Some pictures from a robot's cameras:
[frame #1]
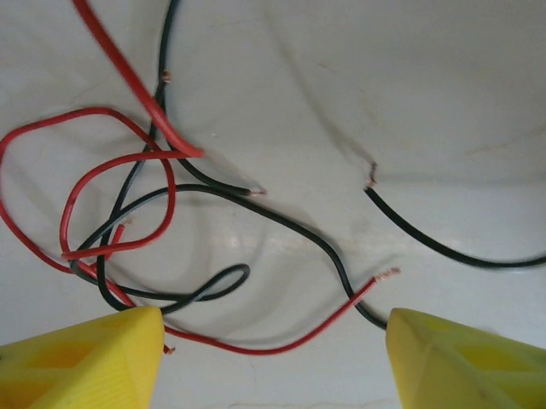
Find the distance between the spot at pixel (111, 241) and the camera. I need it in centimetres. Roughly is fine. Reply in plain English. 17 cm.
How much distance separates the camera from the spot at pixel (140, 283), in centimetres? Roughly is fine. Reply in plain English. 18 cm or so.
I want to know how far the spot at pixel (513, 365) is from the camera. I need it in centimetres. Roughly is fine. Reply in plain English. Close to 7 cm.
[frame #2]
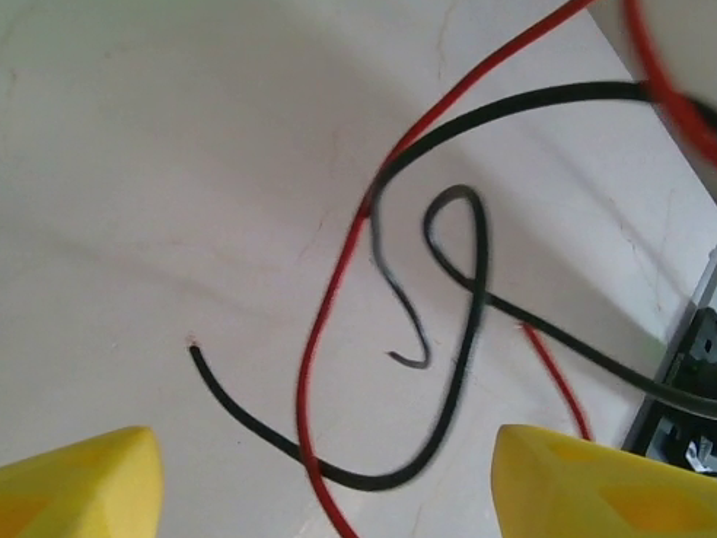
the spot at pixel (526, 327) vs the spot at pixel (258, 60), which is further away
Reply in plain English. I'd go with the spot at pixel (526, 327).
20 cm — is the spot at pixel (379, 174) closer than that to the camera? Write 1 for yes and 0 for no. 0
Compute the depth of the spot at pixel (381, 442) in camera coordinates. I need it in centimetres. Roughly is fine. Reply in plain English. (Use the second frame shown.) I'd estimate 28 cm.
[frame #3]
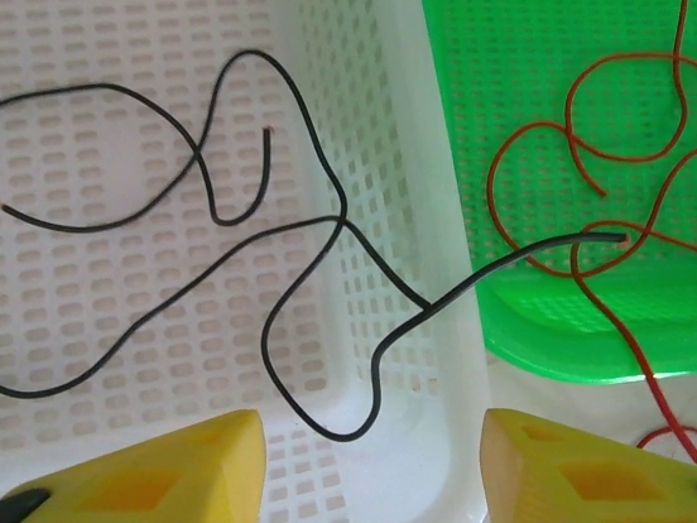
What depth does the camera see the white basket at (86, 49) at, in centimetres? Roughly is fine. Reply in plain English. The camera is 25 cm from the white basket at (86, 49).
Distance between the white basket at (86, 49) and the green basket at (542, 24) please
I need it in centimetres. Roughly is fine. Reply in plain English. It's about 25 cm.
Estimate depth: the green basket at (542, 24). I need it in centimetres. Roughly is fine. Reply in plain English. Maybe 29 cm.
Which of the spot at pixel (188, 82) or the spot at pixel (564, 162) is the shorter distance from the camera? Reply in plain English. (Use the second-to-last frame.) The spot at pixel (188, 82).
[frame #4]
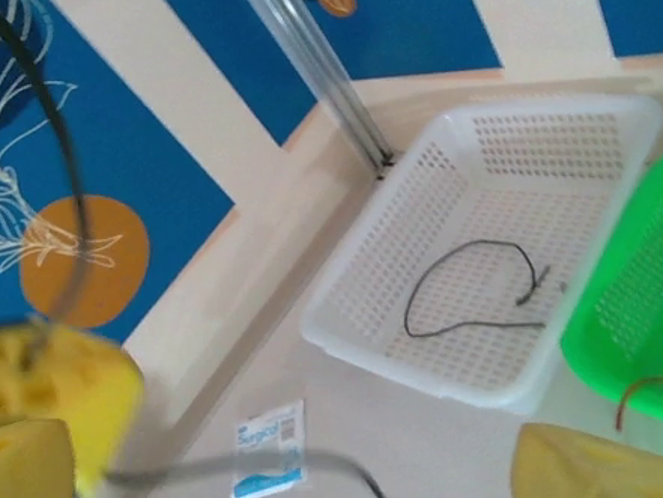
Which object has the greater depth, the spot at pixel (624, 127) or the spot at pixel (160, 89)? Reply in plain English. The farther one is the spot at pixel (160, 89).
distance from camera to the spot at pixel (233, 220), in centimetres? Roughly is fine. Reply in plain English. I'd estimate 82 cm.
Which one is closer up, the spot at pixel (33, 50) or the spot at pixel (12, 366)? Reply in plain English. The spot at pixel (12, 366) is closer.
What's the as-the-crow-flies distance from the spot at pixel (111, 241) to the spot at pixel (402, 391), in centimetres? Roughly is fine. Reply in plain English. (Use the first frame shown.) Just about 15 cm.
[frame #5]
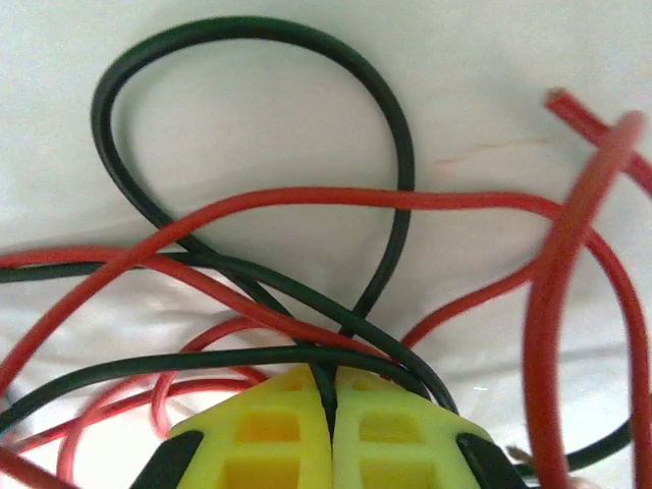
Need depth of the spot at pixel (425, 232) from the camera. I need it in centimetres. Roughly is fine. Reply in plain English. 8 cm or so.
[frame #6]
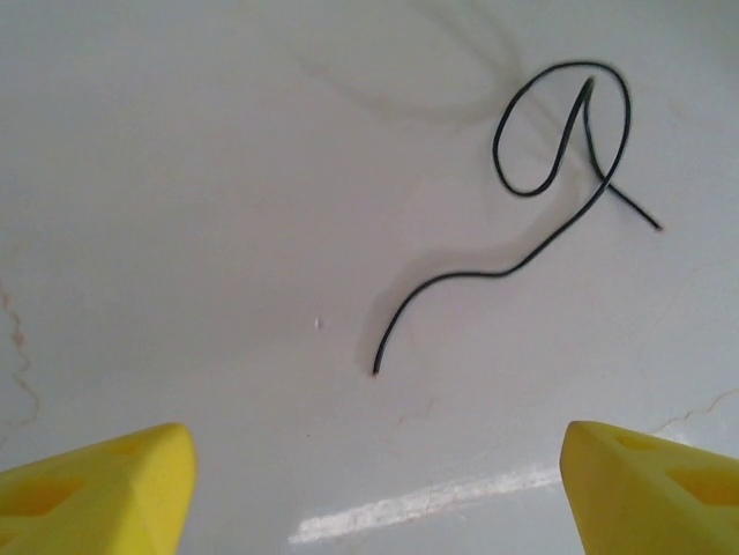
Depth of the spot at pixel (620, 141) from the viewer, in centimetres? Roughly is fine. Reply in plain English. Looks like 25 cm.
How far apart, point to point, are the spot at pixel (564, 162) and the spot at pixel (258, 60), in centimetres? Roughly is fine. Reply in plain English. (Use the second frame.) ~27 cm
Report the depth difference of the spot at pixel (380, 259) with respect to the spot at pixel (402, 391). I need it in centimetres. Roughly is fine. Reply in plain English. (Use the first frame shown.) It's 6 cm farther away.
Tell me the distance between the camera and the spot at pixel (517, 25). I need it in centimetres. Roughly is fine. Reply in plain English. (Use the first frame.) It's 11 cm away.
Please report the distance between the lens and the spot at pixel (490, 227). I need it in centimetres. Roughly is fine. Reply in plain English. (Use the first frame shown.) 13 cm or so.
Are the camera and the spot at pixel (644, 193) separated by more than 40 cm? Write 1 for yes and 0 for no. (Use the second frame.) 1
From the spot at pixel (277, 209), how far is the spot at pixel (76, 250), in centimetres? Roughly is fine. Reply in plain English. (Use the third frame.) Approximately 10 cm.
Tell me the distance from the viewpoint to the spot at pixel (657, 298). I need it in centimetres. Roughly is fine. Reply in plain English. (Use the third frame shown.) Approximately 25 cm.
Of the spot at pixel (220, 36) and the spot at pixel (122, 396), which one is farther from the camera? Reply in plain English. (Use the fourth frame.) Looks like the spot at pixel (220, 36).
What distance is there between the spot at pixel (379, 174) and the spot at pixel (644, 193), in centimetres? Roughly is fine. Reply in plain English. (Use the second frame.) Somewhere around 31 cm.
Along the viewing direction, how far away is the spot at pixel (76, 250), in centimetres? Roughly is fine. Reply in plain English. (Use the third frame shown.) The depth is 24 cm.
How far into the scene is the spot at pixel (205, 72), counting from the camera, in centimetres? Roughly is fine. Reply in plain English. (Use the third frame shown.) 26 cm or so.
